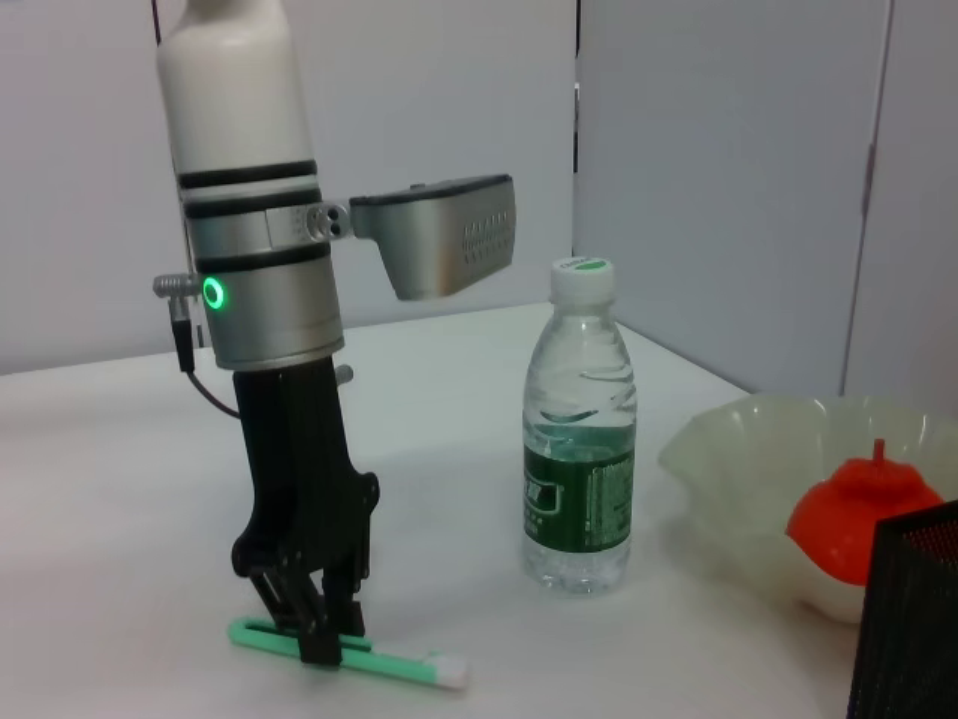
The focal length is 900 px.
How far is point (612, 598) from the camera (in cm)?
49.5
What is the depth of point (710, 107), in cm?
76.1
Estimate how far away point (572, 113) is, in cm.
96.5
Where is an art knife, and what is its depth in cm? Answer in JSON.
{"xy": [352, 656], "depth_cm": 43.8}
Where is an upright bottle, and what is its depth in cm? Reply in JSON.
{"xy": [580, 427], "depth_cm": 45.9}
